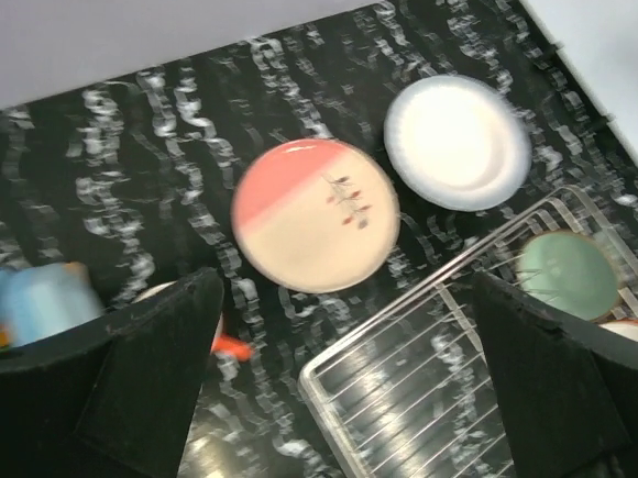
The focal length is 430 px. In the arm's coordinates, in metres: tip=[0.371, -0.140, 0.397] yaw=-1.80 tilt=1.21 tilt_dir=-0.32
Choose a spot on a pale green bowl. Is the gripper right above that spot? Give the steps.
Pale green bowl: at (563, 269)
Where the gripper would land: (276, 337)
Offset right in the image ≈ 0.329 m
Offset up in the image ≈ 0.079 m
Image right, in the arm's axes = (cos(yaw), sin(yaw)) = (cos(-1.80), sin(-1.80)) = (-0.227, -0.974)
Image up, in the arm's axes = (-sin(yaw), cos(yaw)) = (0.974, -0.227)
Move = offset right × image right + offset up × image up = 0.329 × (-0.227, -0.974) + 0.079 × (0.974, -0.227) = (0.002, -0.338) m
Goal = tip + move = (0.371, -0.140) + (0.002, -0.338) = (0.373, -0.478) m
Length of the move = √(0.002² + (-0.338)²) = 0.338 m
Lined up (within 0.02 m)? 0.338 ≥ 0.02, so no
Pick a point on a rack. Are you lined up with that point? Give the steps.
Rack: at (399, 395)
Where the gripper would land: (276, 337)
Offset right in the image ≈ 0.152 m
Offset up in the image ≈ -0.065 m
Image right, in the arm's axes = (cos(yaw), sin(yaw)) = (cos(-1.80), sin(-1.80)) = (-0.227, -0.974)
Image up, in the arm's axes = (-sin(yaw), cos(yaw)) = (0.974, -0.227)
Move = offset right × image right + offset up × image up = 0.152 × (-0.227, -0.974) + (-0.065) × (0.974, -0.227) = (-0.098, -0.133) m
Goal = tip + move = (0.371, -0.140) + (-0.098, -0.133) = (0.273, -0.273) m
Length of the move = √((-0.098)² + (-0.133)²) = 0.165 m
Lined up (within 0.02 m)? 0.165 ≥ 0.02, so no
